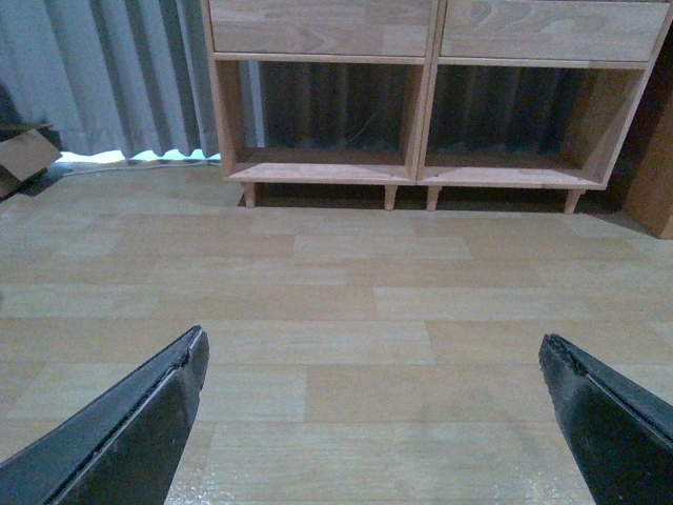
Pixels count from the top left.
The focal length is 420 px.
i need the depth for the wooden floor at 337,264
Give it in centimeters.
Around 108.3 cm
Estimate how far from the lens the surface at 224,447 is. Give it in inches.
Around 25.5 in
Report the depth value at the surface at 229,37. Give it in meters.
Around 1.105 m
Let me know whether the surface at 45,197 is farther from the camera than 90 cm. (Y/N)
Y
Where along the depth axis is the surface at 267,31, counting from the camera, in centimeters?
Around 109.6 cm
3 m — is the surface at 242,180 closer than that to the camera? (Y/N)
Y
